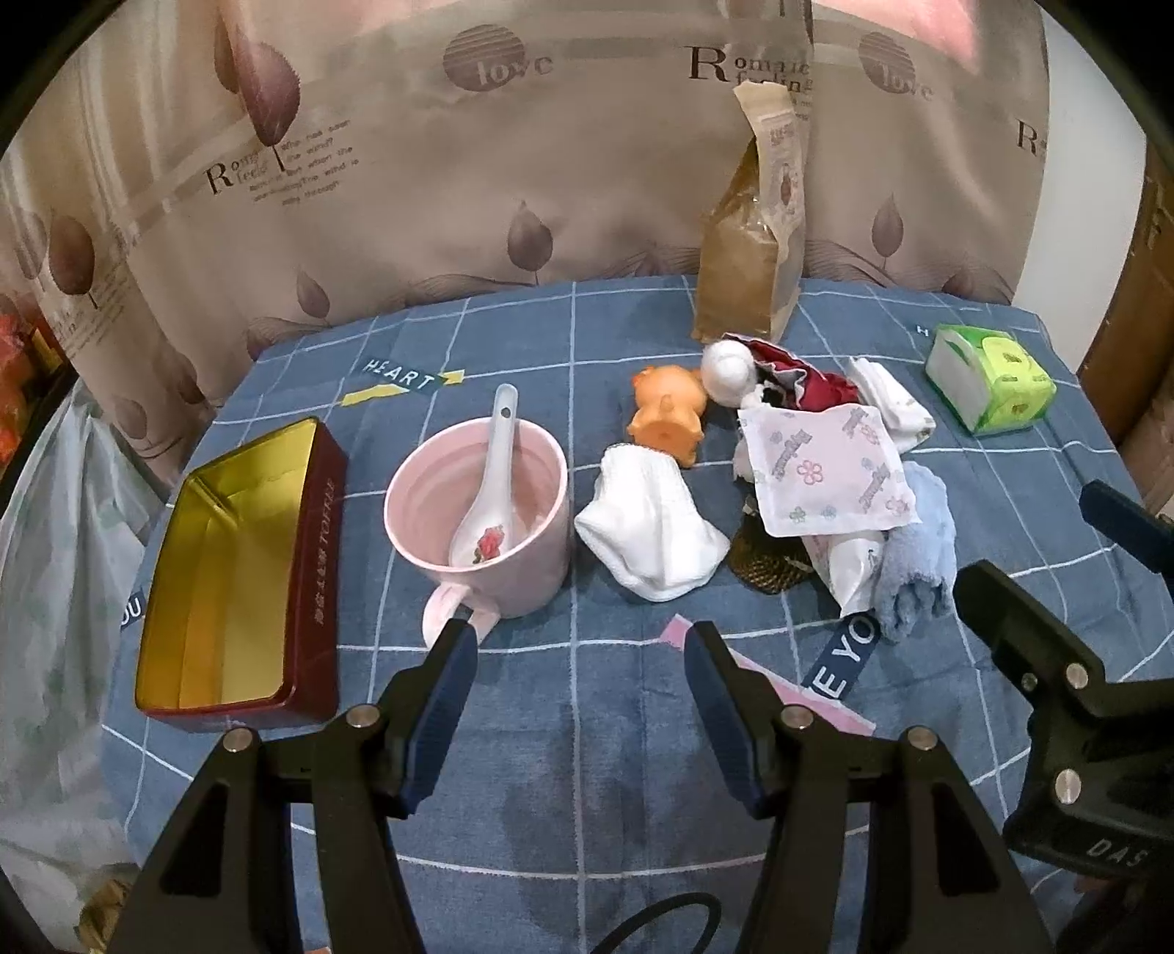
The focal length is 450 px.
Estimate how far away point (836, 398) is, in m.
0.259
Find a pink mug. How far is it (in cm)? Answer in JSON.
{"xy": [434, 485], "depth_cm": 25.0}
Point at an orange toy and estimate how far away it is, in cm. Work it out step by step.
Position in the image: (670, 395)
Opposite edges: (637, 410), (699, 418)
Size in pixels = sqrt((699 - 637)**2 + (418 - 410)**2) = 63 px
True size ~ 4.1 cm
Depth = focal length * true size / size in pixels = 450 * 4.1 / 63 = 29.3 cm
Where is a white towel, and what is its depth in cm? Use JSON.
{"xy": [642, 525], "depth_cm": 23.0}
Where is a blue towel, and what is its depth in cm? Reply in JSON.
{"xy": [919, 561], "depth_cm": 17.5}
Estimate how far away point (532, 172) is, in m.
0.373
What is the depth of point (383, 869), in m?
0.042
